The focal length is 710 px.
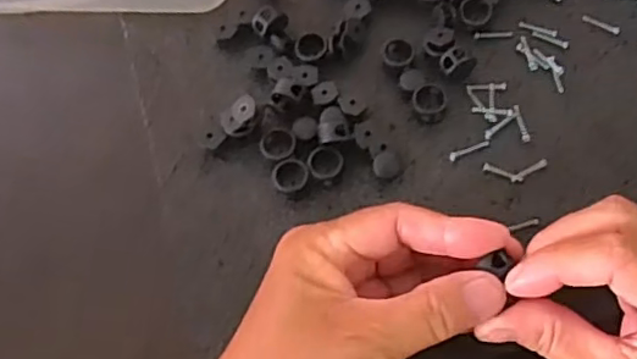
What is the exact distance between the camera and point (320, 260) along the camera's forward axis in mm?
270

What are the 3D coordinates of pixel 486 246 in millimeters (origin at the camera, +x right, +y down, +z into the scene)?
(63, 25, 263)

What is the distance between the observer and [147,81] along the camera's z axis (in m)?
0.378

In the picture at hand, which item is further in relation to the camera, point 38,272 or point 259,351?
point 38,272

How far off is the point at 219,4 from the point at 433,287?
208 mm

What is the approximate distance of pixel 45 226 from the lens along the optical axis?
0.377 meters

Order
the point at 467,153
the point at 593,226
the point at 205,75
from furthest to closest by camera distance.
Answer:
the point at 205,75 → the point at 467,153 → the point at 593,226

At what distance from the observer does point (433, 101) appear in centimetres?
34.5

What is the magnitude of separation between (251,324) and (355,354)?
43 millimetres

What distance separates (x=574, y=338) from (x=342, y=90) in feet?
0.537

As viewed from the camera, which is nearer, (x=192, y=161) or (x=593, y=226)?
(x=593, y=226)

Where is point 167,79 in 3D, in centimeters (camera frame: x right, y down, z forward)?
(-7.7, -5.1, 37.9)

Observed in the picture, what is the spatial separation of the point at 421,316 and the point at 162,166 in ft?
0.525

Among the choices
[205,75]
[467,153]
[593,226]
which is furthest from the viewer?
[205,75]

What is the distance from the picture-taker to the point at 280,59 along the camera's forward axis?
1.194ft

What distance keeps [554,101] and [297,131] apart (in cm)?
12.8

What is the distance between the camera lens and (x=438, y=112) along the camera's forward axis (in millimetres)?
344

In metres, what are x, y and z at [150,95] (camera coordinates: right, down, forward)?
(-0.084, -0.043, 0.375)

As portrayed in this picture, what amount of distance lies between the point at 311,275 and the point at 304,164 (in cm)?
8.3

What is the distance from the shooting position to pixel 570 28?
1.171 ft

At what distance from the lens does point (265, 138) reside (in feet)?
1.143

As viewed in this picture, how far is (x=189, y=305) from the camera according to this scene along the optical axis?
334mm

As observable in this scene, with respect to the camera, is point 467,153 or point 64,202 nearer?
point 467,153
